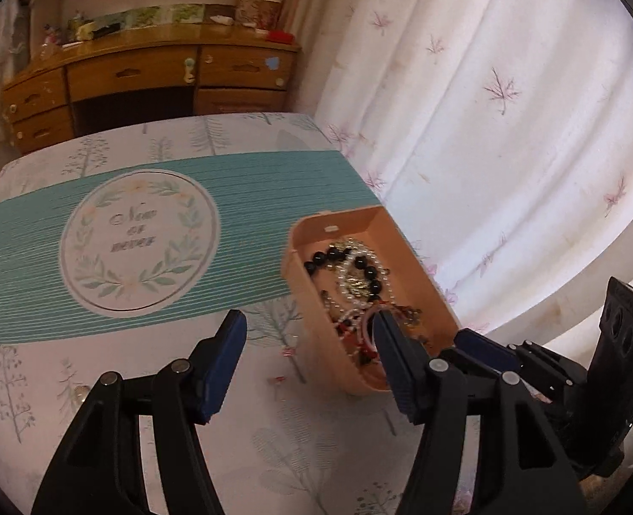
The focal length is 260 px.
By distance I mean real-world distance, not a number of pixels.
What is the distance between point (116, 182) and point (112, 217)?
70 millimetres

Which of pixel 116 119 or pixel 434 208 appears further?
pixel 116 119

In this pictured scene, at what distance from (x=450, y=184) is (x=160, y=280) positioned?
465 mm

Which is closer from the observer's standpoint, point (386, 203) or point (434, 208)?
point (434, 208)

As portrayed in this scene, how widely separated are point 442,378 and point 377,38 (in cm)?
74.7

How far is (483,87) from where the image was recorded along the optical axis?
0.287 meters

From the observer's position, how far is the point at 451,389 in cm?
6.5

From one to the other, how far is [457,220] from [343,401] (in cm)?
37.1

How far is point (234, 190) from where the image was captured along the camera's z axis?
341 mm

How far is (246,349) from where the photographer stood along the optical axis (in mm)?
233

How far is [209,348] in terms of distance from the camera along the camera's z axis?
0.087 meters

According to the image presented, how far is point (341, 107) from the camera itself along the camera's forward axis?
699 millimetres

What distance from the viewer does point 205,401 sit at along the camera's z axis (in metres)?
0.067

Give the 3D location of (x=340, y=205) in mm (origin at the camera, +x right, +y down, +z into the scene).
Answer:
(35, -76, 383)

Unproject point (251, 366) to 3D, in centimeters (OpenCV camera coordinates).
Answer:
(-6.0, 10.3, 22.5)

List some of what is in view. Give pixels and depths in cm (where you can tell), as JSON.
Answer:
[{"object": "black bead bracelet", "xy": [360, 265]}, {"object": "peach open-topped tray", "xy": [407, 247], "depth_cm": 29.7}]

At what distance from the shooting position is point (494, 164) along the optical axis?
331 millimetres

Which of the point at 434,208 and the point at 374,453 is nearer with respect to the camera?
the point at 374,453
